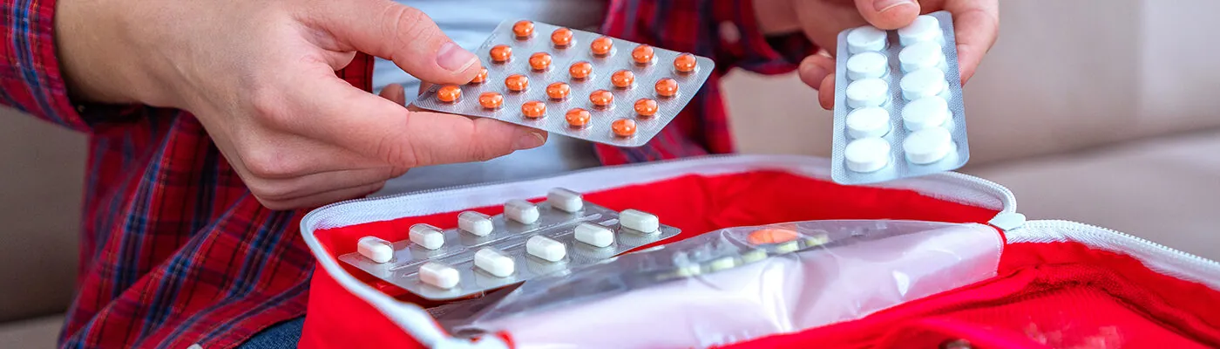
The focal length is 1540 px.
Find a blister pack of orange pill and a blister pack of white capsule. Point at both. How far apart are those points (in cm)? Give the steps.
Blister pack of orange pill: pixel (573, 83), depth ≈ 53.5 cm
Blister pack of white capsule: pixel (505, 247), depth ≈ 48.0 cm
Offset across the image ≈ 5.8 cm
Depth offset = 53.5 − 48.0 = 5.5 cm
Total distance = √(offset across the image² + depth offset²) = √(5.8² + 5.5²) = 8.0 cm
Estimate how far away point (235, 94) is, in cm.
49.6
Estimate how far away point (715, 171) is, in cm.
57.6
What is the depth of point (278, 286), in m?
0.551
